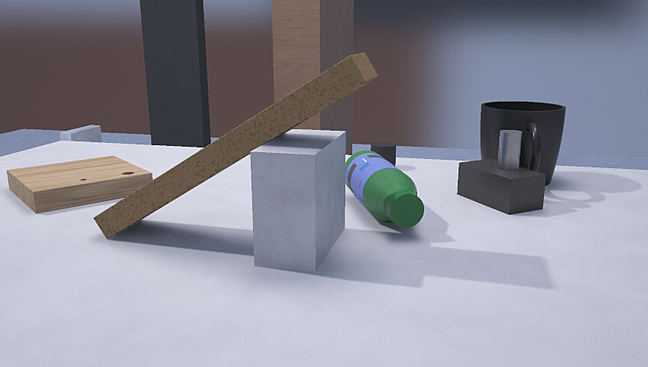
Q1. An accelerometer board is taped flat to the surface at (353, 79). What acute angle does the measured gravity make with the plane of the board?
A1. roughly 0°

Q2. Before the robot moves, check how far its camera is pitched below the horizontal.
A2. roughly 15°

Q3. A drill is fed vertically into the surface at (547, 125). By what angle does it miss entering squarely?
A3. roughly 88°

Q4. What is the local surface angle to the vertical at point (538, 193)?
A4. roughly 0°

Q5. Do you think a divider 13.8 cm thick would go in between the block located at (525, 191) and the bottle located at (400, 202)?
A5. nope

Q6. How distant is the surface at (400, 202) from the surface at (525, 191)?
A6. roughly 14.9 cm

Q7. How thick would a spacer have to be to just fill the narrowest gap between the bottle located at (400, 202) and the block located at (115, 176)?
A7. roughly 20.7 cm

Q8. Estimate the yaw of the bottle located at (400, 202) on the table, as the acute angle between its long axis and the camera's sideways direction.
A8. roughly 79°

